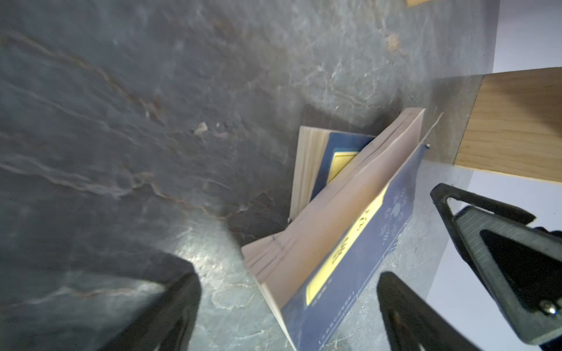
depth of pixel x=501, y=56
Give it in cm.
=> Close to 47.0 cm.
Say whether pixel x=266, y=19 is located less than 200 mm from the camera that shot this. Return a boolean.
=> true
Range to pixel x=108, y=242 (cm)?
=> Depth: 7.3 cm.
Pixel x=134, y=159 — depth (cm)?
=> About 7.2 cm from the camera.
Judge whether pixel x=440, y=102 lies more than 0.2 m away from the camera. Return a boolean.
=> true
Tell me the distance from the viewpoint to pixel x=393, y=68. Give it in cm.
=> Around 17.6 cm.
